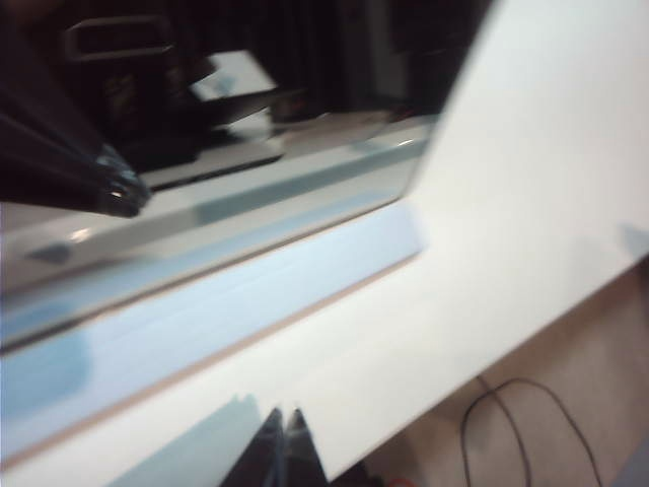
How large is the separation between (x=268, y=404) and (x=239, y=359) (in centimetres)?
1.6

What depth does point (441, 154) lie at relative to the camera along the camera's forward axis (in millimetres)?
207

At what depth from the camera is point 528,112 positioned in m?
0.241

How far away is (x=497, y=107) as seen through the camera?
0.232 meters

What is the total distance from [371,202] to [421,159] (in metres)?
0.034

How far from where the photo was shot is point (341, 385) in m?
0.147

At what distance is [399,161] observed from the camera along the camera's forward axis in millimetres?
197

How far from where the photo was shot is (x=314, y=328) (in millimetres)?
149

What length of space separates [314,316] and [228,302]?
0.092 ft

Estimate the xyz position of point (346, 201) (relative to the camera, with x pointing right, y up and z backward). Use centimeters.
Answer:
(0.6, 1.7, -18.1)

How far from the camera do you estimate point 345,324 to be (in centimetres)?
15.4

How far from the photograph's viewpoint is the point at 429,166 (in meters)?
0.203

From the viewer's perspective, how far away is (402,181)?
196 mm

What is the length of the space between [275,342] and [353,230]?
0.055 meters

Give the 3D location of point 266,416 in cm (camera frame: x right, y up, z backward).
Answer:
(-1.9, -5.0, -13.3)

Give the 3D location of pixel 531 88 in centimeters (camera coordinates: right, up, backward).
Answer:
(10.7, 8.4, -24.6)
